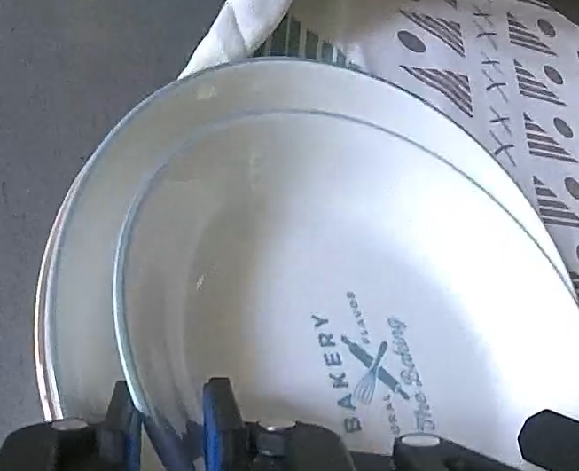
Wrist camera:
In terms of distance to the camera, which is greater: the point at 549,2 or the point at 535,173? the point at 549,2
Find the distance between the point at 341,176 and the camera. 235mm.
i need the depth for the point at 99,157 Somewhere near 175mm.
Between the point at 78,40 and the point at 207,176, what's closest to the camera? The point at 207,176 sits closer.
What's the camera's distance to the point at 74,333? Its depth is about 152mm.
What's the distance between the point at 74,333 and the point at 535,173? Around 291mm, point to point.
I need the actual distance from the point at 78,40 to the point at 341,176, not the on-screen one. ~123mm
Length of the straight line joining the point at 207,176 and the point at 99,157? Just about 39mm.
